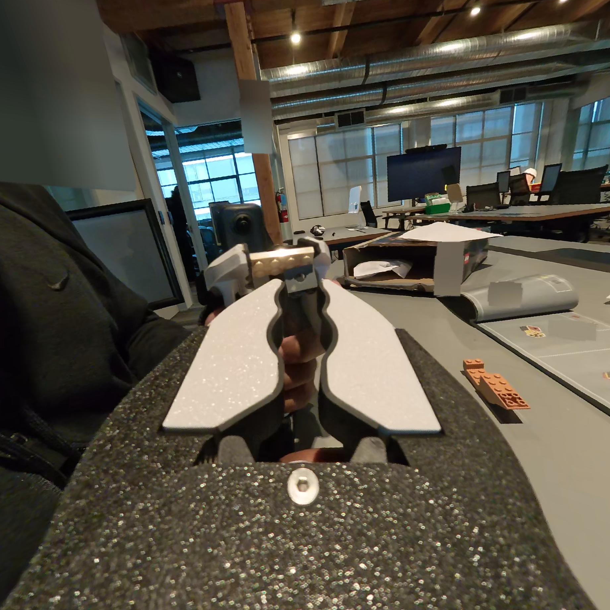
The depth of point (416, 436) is 63 millimeters.
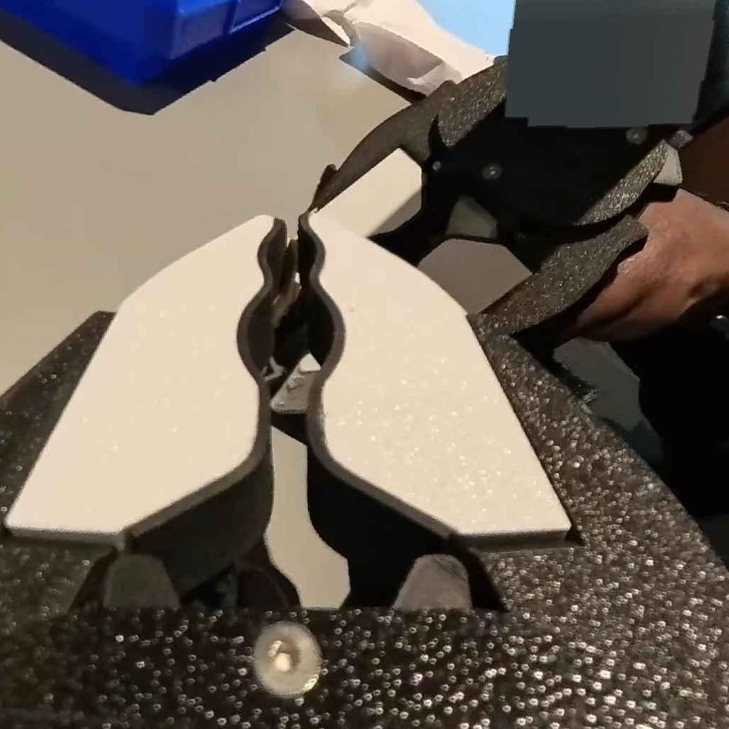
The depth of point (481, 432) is 79 millimeters.
